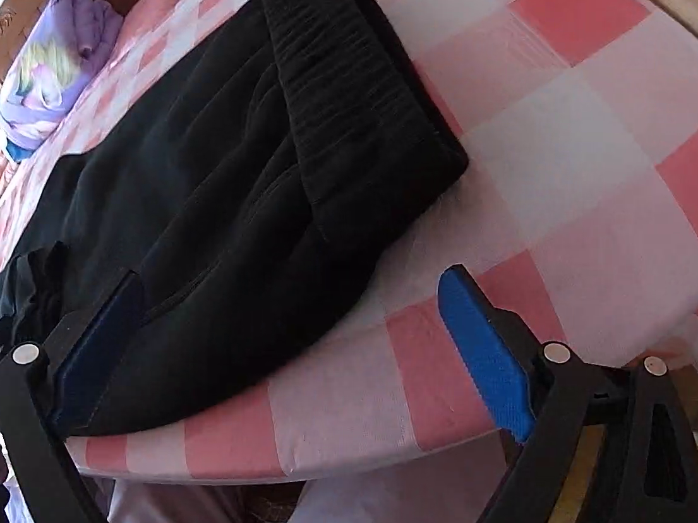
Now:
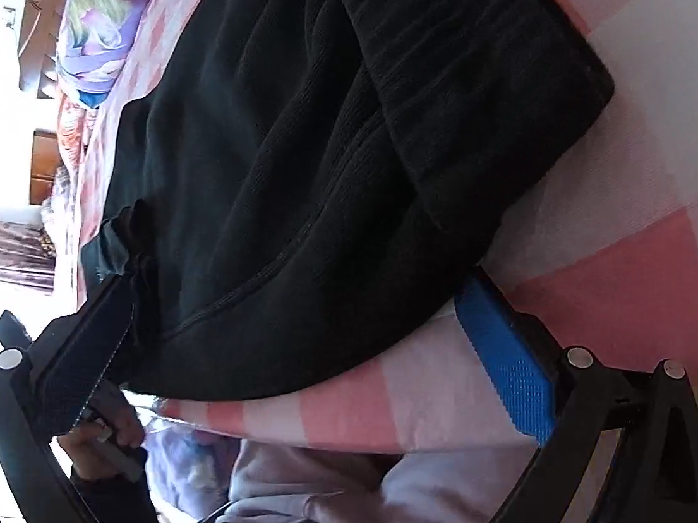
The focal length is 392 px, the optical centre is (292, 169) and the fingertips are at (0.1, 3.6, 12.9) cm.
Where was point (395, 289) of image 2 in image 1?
[289, 319]
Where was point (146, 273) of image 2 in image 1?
[50, 309]
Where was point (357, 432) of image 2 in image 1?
[239, 459]
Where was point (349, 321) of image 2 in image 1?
[244, 349]
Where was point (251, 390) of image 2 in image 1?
[139, 420]
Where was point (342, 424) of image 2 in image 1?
[224, 452]
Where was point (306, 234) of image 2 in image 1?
[219, 260]
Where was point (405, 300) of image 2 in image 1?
[296, 328]
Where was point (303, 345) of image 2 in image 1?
[197, 370]
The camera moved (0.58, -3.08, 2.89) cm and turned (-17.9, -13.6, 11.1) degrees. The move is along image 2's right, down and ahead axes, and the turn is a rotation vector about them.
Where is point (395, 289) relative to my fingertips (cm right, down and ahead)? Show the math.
Same point in image 1: (289, 319)
Lens distortion: small
With the camera's turn undone = (289, 319) rotated by (17.9, 13.6, -11.1) degrees = (398, 182)
Disparity in y = 182 - 289 = -107 px
Pixels from centre = 182 - 169 = 13 px
Depth = (focal length × move down - pixels from centre × move ahead) / disparity = (392 × (-3.08) - 13 × 2.89) / (-107) = (-1207.36 - 37.57) / (-107) = -1244.93 / (-107) = 11.6 cm
Right of the camera ≈ 3.3 cm
Down from the camera ≈ 3.8 cm
From the fingertips = (right, down, depth) - fingertips = (3.3, 3.8, 11.6) - (0.1, 3.6, 12.9) = (3.2, 0.2, -1.3) cm
Would the fingertips close on that exact spot? maybe
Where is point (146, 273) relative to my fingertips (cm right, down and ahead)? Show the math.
Same point in image 1: (50, 309)
Lens distortion: too large to triangulate
Depth by eye ≈ 29.5 cm
Right of the camera ≈ -11.9 cm
Down from the camera ≈ 8.5 cm
From the fingertips = (right, down, depth) - fingertips = (-11.9, 8.5, 29.5) - (0.1, 3.6, 12.9) = (-12.0, 4.9, 16.6) cm
Would the fingertips close on that exact spot? no
